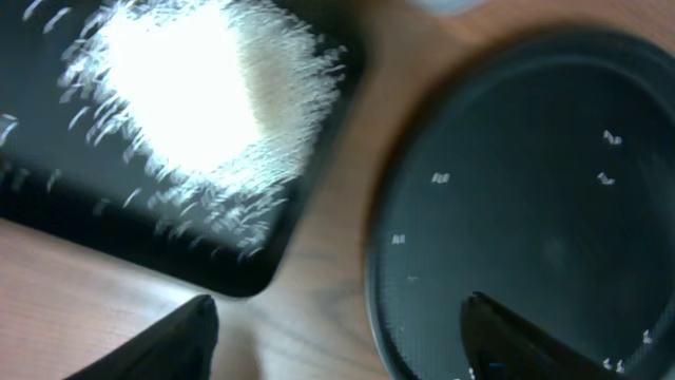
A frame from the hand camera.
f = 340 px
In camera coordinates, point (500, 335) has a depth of 7.5 centimeters.
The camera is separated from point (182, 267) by 21.3 centimeters.
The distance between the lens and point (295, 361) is 27.3 centimeters.
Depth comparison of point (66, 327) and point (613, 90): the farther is point (613, 90).
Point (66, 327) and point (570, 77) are 42.2 centimeters apart.
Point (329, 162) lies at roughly 25.2 centimeters from the camera.
